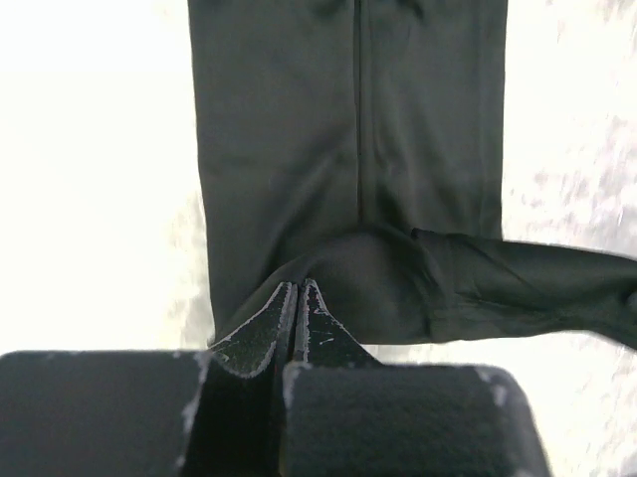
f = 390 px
Depth of point [73, 69] from the viewer, in cm? Leave out the unit. -> 20.1
In terms of distance from the camera, does point [553, 162] exceed point [59, 16]? Write 1 for yes and 0 for no. -> 1
Tell me how far into the scene point [281, 96] sits, measured from the camera. Report lengths in cm. Leave out the unit. -> 23.6
Compare the depth of point [141, 99] and point [432, 74]. Which is farther? -> point [432, 74]
How far away does point [470, 358] sit from the point where this was shot, in cm? Leave out the unit. -> 31.6
Distance, point [470, 358] to point [432, 74], in cm? Leave out the unit. -> 22.2
